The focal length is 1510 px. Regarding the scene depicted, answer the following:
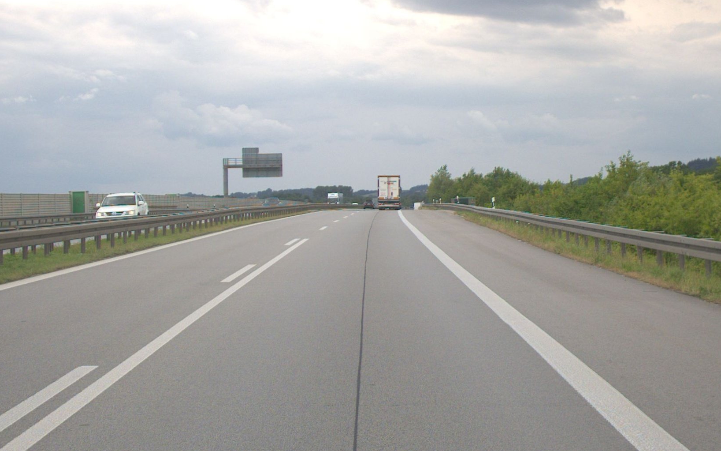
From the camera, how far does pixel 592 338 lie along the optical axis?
15.7m

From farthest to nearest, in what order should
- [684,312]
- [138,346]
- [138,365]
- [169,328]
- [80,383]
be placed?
[684,312], [169,328], [138,346], [138,365], [80,383]

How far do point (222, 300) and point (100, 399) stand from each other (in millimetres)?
9604

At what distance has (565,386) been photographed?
11640 mm

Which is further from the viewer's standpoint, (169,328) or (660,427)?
(169,328)

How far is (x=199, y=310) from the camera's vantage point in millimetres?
18612

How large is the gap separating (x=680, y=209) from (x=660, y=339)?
2849 cm

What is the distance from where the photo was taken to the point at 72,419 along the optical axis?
32.5ft

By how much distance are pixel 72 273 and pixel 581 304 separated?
10582 millimetres

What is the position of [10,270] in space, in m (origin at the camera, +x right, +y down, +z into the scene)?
(-6.08, 0.77, 26.26)

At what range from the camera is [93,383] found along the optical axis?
1184 centimetres

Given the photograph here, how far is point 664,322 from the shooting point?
1743 centimetres

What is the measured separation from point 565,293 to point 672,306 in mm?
2796

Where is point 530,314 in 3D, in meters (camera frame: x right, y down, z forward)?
(2.10, 1.09, 18.64)

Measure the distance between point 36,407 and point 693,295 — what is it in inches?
529

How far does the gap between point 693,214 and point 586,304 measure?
21961mm

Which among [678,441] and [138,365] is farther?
[138,365]

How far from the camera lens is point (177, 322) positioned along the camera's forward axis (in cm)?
1697

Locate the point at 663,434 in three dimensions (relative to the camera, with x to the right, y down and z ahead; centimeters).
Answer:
(192, 131, 954)

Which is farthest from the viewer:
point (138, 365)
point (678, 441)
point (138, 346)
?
point (138, 346)

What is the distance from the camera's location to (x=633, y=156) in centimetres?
5841

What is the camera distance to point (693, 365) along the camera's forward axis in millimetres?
13329

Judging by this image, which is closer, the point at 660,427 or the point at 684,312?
the point at 660,427
